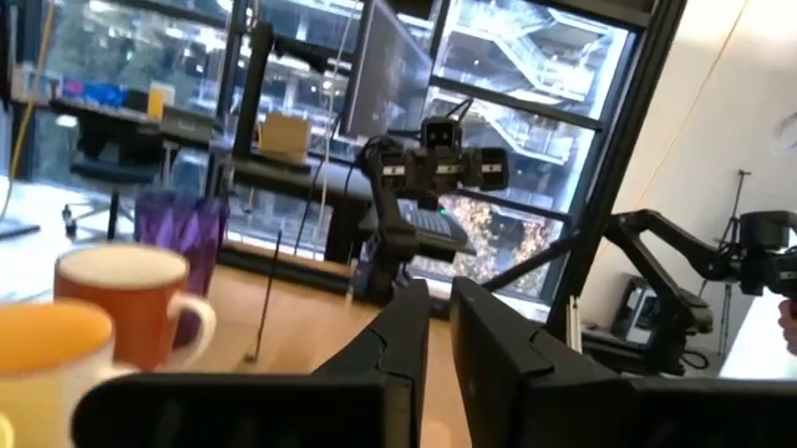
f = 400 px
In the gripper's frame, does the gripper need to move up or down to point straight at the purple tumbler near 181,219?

Move the gripper down.

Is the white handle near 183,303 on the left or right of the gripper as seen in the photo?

Looks like left.

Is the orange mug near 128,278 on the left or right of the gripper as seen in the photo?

Looks like left.

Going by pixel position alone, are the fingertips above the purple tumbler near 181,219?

No.

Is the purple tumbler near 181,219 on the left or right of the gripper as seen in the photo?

Looks like left.

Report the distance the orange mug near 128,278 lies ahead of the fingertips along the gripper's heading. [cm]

It's 18.4 cm.

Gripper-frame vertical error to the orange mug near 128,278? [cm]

Go 8.9 cm down.

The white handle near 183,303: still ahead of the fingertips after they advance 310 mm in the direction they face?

No.

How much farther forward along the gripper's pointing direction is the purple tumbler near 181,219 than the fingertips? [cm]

Something like 28.8 cm.

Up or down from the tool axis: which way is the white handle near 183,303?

You'd move down.

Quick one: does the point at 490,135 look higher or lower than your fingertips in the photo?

The point at 490,135 is higher in the photo.

